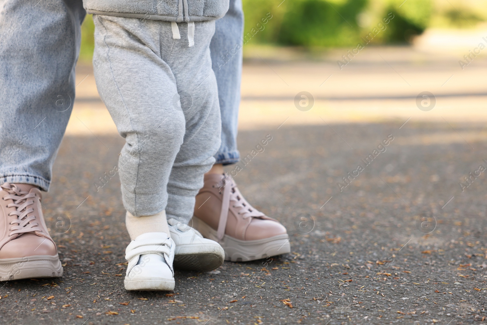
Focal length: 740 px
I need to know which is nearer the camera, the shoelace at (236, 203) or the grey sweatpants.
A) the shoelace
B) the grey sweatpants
B)

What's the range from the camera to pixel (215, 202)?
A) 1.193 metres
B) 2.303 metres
A)

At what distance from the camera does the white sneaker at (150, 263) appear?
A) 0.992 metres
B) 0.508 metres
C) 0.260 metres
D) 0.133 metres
A)

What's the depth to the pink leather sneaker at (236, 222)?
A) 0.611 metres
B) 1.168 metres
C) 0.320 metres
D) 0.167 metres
B)

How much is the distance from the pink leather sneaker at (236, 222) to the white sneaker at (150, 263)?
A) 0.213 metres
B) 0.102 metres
A)

